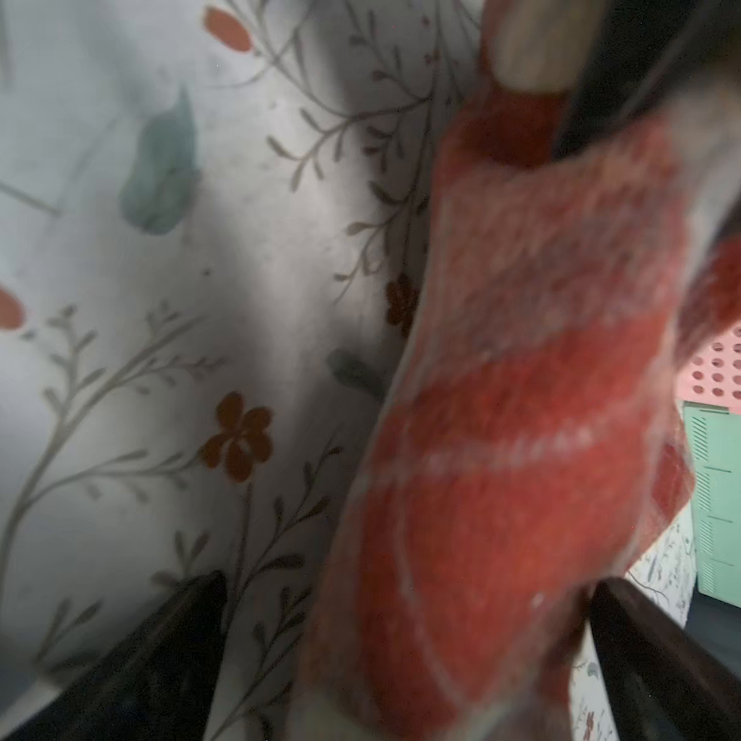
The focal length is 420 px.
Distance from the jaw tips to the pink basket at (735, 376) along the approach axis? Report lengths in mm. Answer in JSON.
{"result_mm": 279}

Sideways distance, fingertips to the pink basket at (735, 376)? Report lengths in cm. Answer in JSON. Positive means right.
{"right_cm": 29.2}

